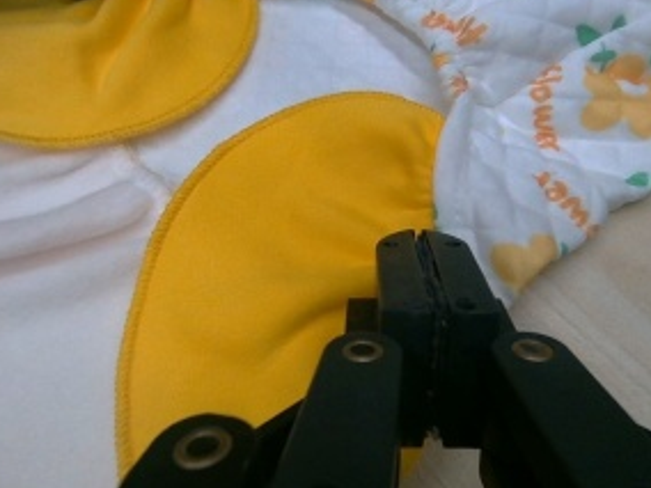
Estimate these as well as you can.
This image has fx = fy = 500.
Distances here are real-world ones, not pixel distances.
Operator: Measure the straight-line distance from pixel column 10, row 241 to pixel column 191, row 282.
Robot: 58mm.
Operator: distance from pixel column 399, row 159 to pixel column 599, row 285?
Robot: 62mm.
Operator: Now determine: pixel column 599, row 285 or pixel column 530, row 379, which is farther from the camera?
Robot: Pixel column 599, row 285.
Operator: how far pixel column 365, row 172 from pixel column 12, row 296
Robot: 98mm.
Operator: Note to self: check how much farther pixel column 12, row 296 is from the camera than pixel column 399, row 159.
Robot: 21mm.
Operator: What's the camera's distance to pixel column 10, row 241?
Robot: 146mm.
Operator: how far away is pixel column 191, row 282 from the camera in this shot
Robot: 127mm.
